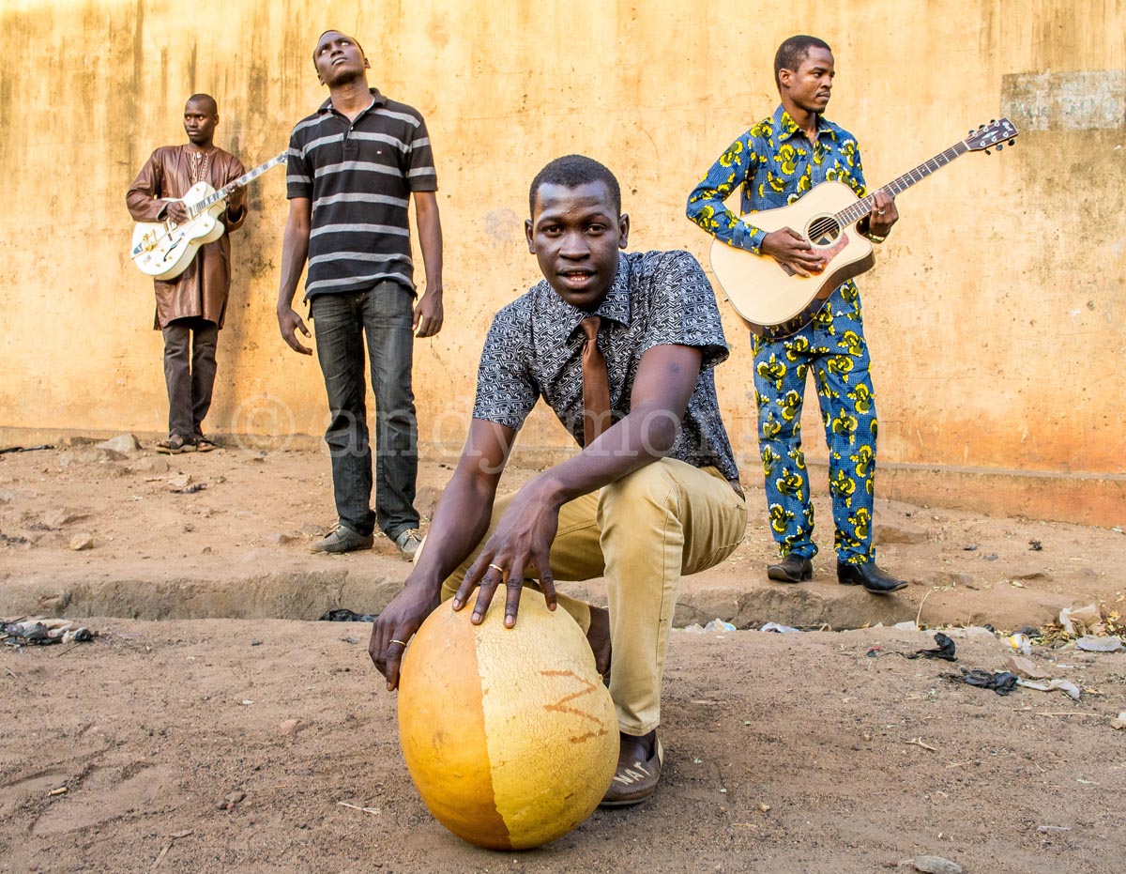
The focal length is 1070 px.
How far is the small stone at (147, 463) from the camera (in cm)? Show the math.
Edge pixels: (129, 466), (169, 466)
Real size ~ 23.9 cm
Apparent size = 169 - 129 = 40 px
Depth = focal length * real size / apparent size = 1070 * 23.9 / 40 = 639.3 cm
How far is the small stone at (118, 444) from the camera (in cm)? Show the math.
Edge pixels: (98, 448), (132, 434)
Real size ~ 24.3 cm
Apparent size = sqrt((132 - 98)**2 + (448 - 434)**2) = 37 px
Depth = focal length * real size / apparent size = 1070 * 24.3 / 37 = 702.7 cm
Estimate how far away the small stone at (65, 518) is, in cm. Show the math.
Edge pixels: (43, 523), (89, 513)
Real size ~ 23.6 cm
Apparent size = sqrt((89 - 43)**2 + (523 - 513)**2) = 47 px
Depth = focal length * real size / apparent size = 1070 * 23.6 / 47 = 537.3 cm
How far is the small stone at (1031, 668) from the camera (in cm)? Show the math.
Edge pixels: (1008, 656), (1050, 677)
Real size ~ 14.3 cm
Apparent size = sqrt((1050 - 1008)**2 + (677 - 656)**2) = 47 px
Depth = focal length * real size / apparent size = 1070 * 14.3 / 47 = 325.6 cm
